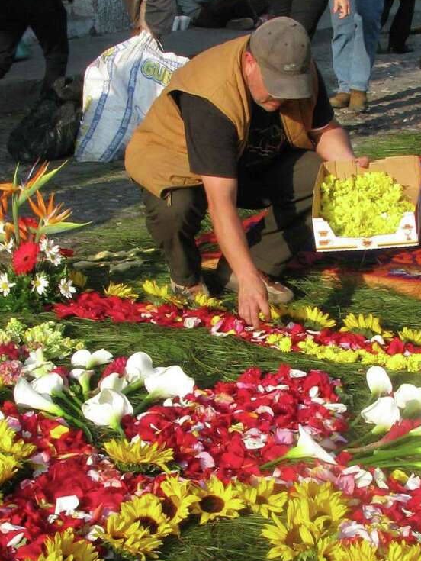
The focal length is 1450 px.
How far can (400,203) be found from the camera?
483 centimetres

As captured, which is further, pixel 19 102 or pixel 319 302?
pixel 19 102

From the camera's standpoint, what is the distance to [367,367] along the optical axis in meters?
4.56

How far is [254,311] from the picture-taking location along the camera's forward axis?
4.37 meters

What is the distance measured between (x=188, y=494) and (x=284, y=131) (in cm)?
208

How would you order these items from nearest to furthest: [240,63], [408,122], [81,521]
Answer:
[81,521], [240,63], [408,122]

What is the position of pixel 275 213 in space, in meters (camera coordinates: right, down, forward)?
(0.24, -0.25, 5.40)

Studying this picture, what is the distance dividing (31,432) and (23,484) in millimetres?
342

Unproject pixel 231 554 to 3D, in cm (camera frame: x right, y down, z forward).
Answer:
(5, 63, 331)

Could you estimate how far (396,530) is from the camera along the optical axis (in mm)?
3234

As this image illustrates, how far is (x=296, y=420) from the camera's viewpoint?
3932 millimetres

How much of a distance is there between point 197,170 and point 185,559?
169 cm

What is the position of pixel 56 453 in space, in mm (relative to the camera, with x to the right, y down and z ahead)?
(-397, 445, 3738)

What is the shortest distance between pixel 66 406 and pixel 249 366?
30.6 inches

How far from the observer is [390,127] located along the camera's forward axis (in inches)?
358

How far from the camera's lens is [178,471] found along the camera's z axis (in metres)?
3.61

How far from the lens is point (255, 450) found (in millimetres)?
3724

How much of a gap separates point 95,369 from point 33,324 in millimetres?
579

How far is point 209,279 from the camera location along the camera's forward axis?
5457mm

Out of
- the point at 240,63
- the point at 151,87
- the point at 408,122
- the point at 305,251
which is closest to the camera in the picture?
the point at 240,63

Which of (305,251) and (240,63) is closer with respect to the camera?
(240,63)

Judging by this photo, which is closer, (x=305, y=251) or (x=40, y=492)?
(x=40, y=492)

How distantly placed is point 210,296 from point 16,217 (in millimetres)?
768
